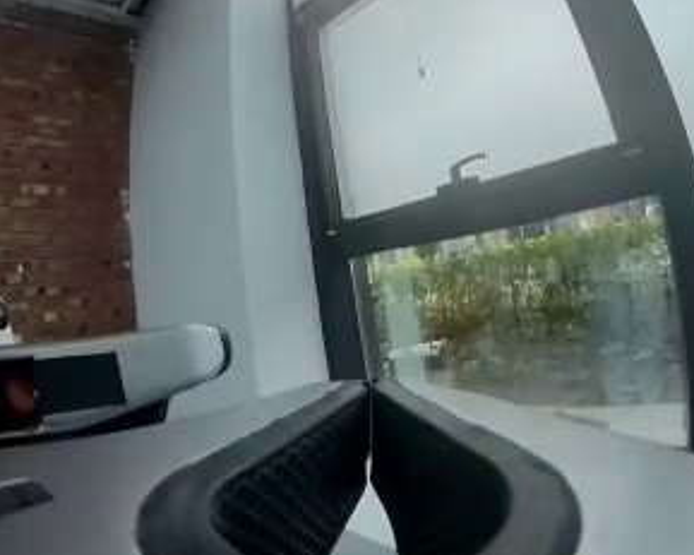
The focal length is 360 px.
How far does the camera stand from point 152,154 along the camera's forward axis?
1.423m

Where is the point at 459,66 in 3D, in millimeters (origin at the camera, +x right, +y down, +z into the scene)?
(282, -524, 773)

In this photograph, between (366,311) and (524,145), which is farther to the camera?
(366,311)

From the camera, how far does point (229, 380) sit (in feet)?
3.432

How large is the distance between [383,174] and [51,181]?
1.573 metres

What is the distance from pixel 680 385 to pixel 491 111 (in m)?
0.727

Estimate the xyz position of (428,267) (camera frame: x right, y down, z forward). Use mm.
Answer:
(216, -22, 947)

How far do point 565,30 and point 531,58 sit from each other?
101mm

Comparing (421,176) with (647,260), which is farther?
(421,176)

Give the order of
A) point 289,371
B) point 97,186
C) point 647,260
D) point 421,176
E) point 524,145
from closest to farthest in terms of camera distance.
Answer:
point 647,260, point 524,145, point 421,176, point 289,371, point 97,186

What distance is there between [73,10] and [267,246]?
6.143 feet

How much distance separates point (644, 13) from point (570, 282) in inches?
23.59

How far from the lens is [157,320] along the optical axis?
57.87 inches

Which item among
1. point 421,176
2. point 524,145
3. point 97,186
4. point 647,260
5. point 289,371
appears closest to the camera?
point 647,260

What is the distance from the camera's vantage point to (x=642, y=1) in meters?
0.460

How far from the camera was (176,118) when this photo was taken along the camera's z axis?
121.9cm

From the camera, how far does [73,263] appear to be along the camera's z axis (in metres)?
1.511

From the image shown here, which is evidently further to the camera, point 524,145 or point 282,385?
point 282,385

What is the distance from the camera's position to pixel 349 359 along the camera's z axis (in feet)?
3.652

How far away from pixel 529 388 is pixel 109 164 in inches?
79.03

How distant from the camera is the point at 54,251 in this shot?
4.749 ft

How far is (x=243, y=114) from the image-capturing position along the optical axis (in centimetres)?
96.1

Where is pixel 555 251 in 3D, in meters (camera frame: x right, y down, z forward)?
(0.449, -0.043, 0.707)
